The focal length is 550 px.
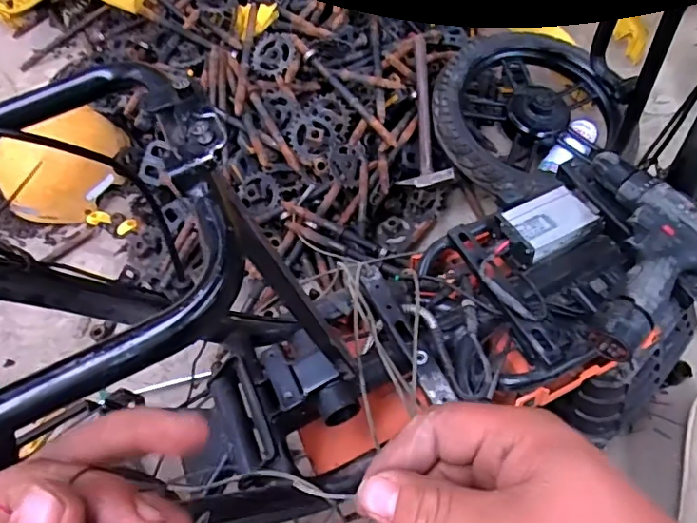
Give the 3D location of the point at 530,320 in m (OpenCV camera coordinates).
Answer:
(0.196, 0.064, 0.577)

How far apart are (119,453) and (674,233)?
22.18 inches

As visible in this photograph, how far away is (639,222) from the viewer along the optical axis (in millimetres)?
585

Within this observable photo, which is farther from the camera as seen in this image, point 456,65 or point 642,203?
point 456,65

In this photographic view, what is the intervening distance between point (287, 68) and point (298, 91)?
0.225ft

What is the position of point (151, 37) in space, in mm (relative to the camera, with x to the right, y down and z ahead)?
(-461, -528, 1334)

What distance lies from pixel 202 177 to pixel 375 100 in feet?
2.694

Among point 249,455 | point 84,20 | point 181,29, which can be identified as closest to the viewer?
point 249,455

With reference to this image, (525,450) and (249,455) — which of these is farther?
(249,455)

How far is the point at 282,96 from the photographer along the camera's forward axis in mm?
1080

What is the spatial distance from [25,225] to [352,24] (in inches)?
31.55

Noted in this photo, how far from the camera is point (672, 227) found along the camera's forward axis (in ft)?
1.837

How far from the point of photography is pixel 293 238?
101.7 cm

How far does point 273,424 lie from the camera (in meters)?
0.546

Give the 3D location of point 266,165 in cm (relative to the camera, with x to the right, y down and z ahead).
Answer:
(-15.3, -18.1, 105.4)

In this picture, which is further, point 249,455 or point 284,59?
point 284,59

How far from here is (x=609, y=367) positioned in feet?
2.005

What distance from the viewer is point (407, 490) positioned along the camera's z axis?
21.0 cm

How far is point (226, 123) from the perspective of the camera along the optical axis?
1078mm

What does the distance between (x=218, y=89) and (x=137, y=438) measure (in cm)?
100.7

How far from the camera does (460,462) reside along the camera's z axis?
21.8 centimetres

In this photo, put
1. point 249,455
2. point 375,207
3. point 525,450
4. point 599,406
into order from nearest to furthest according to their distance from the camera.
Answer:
point 525,450
point 249,455
point 599,406
point 375,207

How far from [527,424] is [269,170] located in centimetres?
92.4
